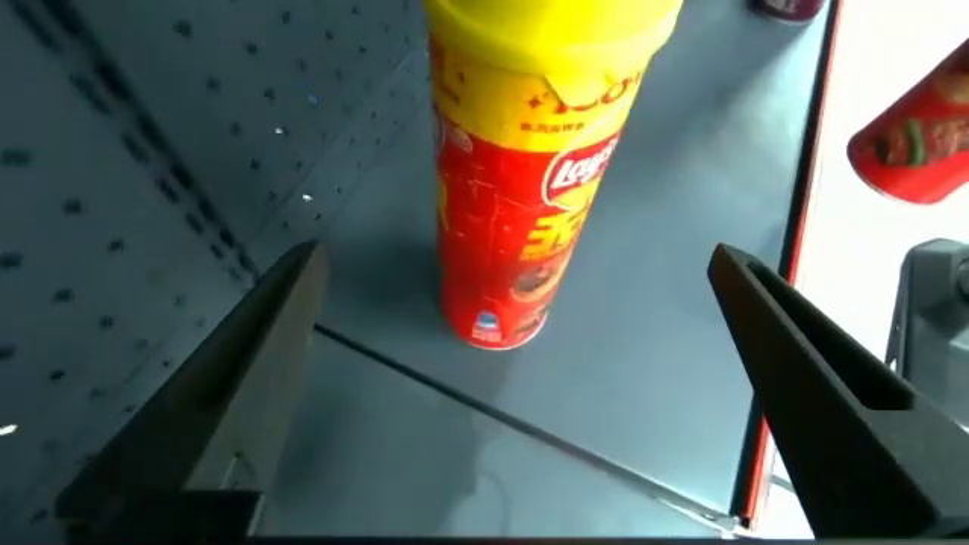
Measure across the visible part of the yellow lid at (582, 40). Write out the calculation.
True size ≈ 5.5 cm
Opposite edges: (441, 40), (665, 40)
Size in the image = 665 - 441 = 224 px
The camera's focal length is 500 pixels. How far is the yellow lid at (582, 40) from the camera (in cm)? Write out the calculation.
Distance from the camera = focal length * true size / size in the image = 500 * 5.5 / 224 = 12.3 cm
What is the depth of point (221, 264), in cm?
25.2
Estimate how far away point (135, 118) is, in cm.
18.0
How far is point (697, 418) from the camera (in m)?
0.281
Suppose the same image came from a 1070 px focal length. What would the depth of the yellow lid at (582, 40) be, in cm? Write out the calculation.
Distance from the camera = focal length * true size / size in the image = 1070 * 5.5 / 224 = 26.3 cm
